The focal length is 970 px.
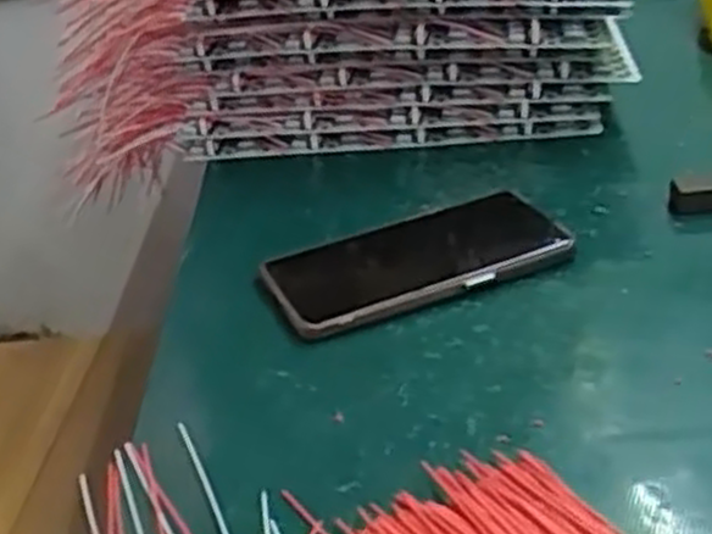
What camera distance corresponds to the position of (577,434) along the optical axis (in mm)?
416

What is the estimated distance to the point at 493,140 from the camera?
26.49 inches

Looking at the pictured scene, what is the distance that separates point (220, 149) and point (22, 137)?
36.45 inches

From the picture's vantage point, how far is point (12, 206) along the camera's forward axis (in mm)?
1619

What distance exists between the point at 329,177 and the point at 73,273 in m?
1.155

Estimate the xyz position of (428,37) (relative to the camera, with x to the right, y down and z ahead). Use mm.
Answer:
(48, -153, 639)

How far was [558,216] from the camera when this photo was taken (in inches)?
22.42

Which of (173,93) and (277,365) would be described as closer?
(277,365)

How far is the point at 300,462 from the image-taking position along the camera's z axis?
16.26 inches

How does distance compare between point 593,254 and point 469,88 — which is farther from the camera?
point 469,88

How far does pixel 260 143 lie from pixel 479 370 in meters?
0.298

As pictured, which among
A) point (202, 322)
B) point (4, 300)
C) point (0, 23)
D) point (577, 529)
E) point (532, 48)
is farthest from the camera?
point (4, 300)

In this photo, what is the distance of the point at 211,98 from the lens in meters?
0.684

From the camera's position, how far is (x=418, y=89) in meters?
0.662

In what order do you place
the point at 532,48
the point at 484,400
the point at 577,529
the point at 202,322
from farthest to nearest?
the point at 532,48 → the point at 202,322 → the point at 484,400 → the point at 577,529

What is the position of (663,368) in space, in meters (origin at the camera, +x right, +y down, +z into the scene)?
(0.140, 0.046, 0.448)

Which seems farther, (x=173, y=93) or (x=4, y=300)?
(x=4, y=300)

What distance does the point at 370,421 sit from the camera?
1.423 ft

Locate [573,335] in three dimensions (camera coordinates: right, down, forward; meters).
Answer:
(0.105, 0.033, 0.476)

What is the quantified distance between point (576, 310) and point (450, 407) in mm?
99

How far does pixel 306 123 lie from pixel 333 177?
4.3 cm

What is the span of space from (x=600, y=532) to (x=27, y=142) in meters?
1.333

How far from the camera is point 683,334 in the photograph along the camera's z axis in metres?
0.464
